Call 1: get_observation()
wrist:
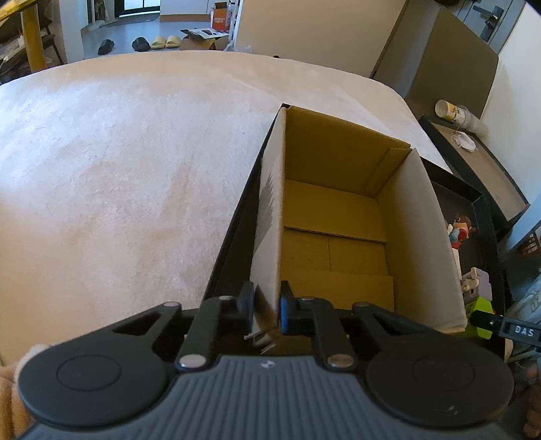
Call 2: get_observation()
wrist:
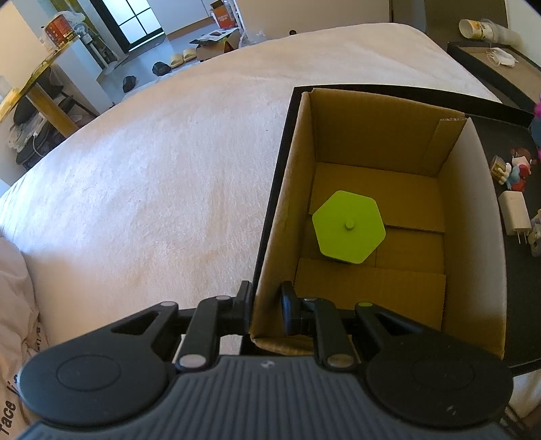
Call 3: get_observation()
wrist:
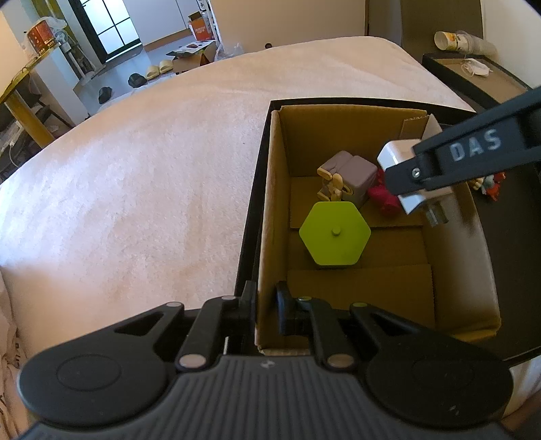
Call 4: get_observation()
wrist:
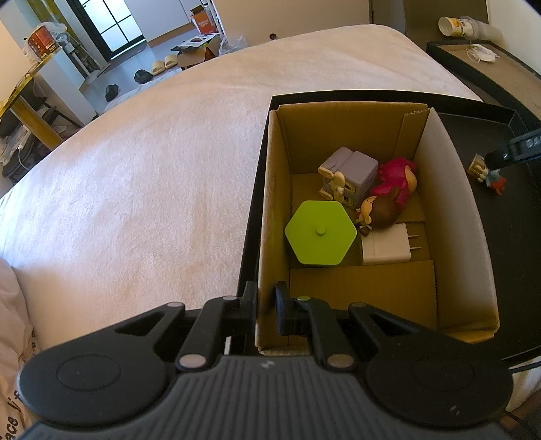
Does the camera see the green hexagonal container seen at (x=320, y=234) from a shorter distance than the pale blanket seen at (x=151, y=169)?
yes
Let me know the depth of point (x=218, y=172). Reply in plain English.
34.1 centimetres, roughly.
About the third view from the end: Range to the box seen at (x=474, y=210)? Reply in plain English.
That's 15.5 centimetres.
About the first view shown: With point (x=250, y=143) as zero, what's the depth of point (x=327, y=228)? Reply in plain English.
Roughly -8.1 centimetres.
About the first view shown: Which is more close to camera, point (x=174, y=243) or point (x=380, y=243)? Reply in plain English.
It's point (x=174, y=243).
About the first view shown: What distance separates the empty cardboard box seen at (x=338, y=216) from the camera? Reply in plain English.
28.0 centimetres.
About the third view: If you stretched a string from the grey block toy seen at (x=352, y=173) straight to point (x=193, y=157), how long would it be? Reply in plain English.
They're about 23.8 centimetres apart.
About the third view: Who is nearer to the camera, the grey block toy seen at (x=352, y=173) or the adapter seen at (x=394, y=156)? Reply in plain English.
The adapter is nearer.
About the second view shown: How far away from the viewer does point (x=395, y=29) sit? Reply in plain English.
It's about 42.5 centimetres away.
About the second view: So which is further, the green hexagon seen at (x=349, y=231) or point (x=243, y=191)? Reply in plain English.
My answer is point (x=243, y=191).
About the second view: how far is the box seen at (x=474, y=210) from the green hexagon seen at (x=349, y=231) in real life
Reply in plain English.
Approximately 11.1 centimetres.
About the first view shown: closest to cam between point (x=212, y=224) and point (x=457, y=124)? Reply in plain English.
Point (x=212, y=224) is the nearer one.
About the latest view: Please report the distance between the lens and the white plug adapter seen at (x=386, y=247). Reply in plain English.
I'd estimate 22.0 centimetres.
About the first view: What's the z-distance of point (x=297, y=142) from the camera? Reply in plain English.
It's 25.8 centimetres away.
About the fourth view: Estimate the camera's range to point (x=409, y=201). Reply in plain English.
Looks like 24.5 centimetres.
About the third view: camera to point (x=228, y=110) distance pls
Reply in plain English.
Around 41.2 centimetres.
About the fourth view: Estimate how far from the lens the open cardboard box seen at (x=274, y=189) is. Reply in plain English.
Its depth is about 18.6 centimetres.
